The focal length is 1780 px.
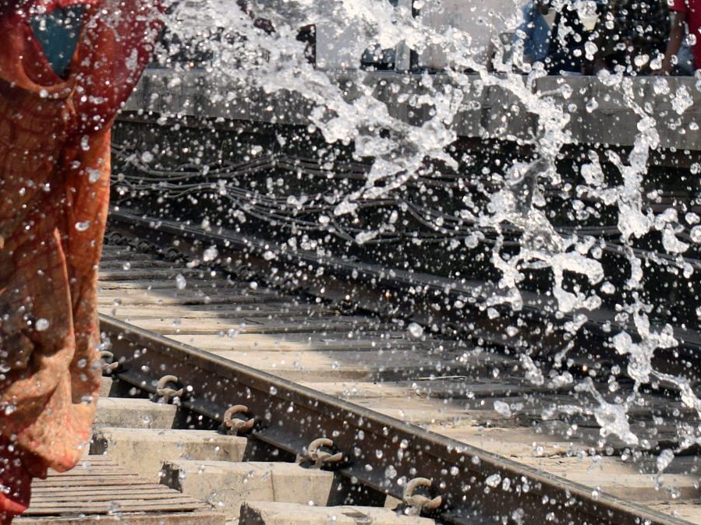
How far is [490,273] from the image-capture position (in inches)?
368

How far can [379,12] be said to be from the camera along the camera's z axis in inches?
393

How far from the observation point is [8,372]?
3.01 metres

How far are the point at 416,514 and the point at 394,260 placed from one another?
18.2 feet

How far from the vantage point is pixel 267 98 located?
1286 centimetres

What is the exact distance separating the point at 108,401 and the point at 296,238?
17.2 feet

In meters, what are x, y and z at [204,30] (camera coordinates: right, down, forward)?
(-0.43, -0.69, 5.25)

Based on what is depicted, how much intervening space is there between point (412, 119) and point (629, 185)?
1929mm

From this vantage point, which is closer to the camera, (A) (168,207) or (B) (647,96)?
(B) (647,96)

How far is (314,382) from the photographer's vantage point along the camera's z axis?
6702mm

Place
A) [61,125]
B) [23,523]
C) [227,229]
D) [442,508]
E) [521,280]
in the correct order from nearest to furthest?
1. [61,125]
2. [23,523]
3. [442,508]
4. [521,280]
5. [227,229]

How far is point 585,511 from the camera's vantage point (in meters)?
4.28

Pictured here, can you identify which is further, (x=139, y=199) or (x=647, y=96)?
(x=139, y=199)

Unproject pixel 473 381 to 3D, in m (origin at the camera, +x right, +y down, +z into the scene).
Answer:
(0.46, 0.45, 6.83)

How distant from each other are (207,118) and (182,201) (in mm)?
741

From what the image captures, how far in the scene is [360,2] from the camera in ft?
34.4

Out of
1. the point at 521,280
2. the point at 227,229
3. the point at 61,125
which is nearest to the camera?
the point at 61,125

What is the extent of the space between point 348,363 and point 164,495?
2802 mm

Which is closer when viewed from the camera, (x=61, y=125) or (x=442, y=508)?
(x=61, y=125)

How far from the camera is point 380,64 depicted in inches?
593

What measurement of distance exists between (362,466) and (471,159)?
4726mm

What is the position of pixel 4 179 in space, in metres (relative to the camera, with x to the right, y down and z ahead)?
(-0.57, -0.14, 2.92)

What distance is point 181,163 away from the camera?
14.6 meters
